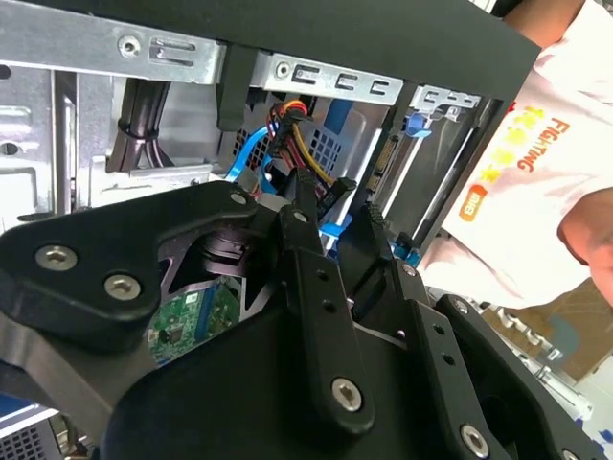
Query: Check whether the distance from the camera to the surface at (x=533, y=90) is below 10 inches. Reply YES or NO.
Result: NO
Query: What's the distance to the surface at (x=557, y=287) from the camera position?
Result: 27.6 inches
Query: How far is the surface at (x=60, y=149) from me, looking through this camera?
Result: 3.8 inches
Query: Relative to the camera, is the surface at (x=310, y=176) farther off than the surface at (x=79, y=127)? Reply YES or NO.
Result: YES
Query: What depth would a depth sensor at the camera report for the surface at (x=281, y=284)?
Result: 3.7 inches
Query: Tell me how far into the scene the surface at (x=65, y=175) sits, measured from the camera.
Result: 4.0 inches
